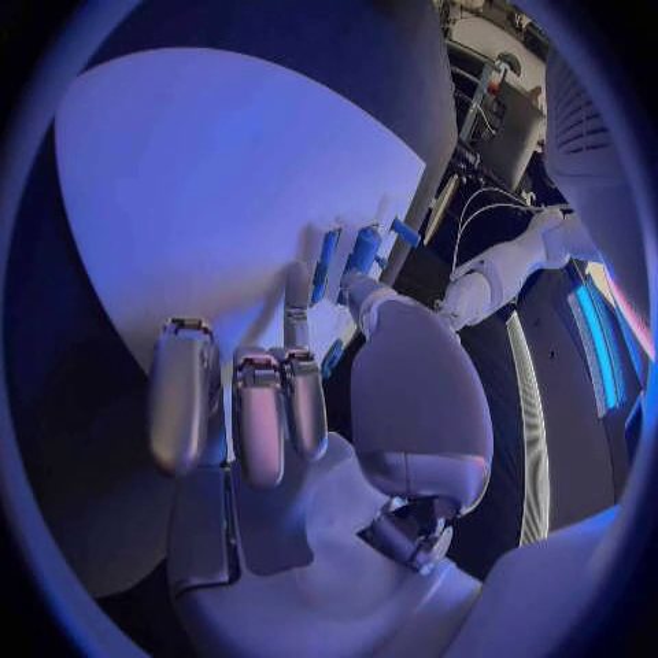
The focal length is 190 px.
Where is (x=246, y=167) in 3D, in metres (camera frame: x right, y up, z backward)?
(-0.035, 0.056, -0.065)

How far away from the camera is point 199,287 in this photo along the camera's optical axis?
0.253 feet

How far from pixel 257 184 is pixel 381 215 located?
0.170 meters

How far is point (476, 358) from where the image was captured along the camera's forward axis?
1432mm

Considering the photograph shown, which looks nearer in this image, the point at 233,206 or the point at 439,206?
the point at 233,206

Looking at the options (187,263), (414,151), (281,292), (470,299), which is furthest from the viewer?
(470,299)

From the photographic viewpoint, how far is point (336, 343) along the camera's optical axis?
35.1 centimetres

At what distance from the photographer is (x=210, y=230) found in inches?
2.68

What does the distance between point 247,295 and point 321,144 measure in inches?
3.35

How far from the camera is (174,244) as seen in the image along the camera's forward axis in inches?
2.26

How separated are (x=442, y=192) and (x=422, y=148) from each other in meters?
1.537

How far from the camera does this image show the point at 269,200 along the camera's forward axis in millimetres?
84

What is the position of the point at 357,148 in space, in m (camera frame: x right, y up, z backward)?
(0.023, 0.105, -0.109)

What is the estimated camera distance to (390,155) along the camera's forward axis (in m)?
0.145

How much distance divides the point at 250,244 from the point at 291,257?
35mm

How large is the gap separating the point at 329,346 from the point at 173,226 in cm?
29.3

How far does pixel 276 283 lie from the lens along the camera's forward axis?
0.123m

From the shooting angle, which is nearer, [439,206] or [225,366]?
[225,366]

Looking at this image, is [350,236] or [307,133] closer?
[307,133]

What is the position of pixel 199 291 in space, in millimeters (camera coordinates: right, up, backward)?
(-62, 14, -78)

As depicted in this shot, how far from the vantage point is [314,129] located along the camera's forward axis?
0.078 m

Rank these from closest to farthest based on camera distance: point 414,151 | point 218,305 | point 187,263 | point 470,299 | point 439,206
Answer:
point 187,263
point 218,305
point 414,151
point 470,299
point 439,206
